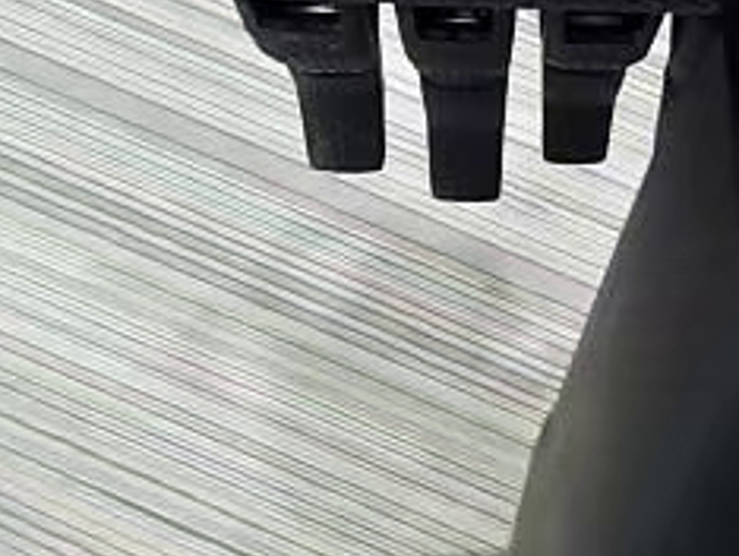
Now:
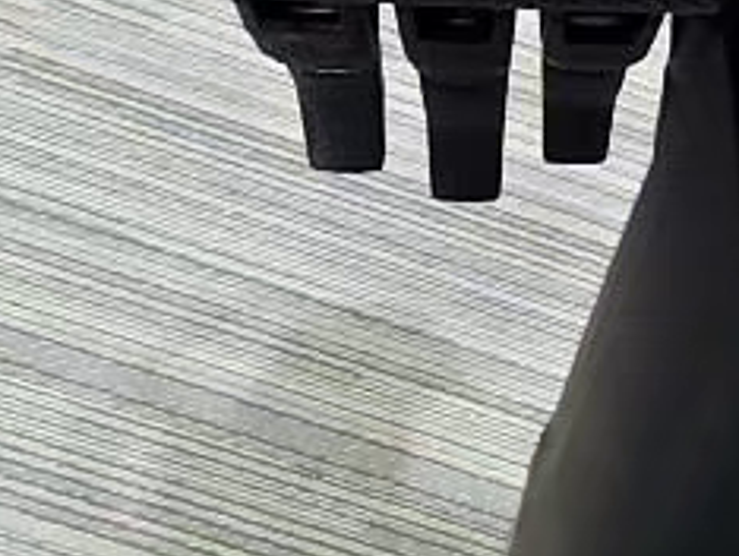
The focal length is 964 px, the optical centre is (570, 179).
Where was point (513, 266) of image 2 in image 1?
hidden
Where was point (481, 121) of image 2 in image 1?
on the gripper
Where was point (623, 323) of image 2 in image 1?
on the gripper
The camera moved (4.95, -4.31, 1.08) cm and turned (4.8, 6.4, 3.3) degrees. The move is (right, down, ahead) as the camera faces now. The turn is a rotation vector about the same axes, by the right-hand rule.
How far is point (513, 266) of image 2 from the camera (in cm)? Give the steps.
Same point in image 1: hidden, so can't triangulate
Estimated depth: about 68.0 cm
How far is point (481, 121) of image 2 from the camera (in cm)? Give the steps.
Same point in image 1: it moves with the camera, so can't triangulate
Estimated depth: about 17.3 cm
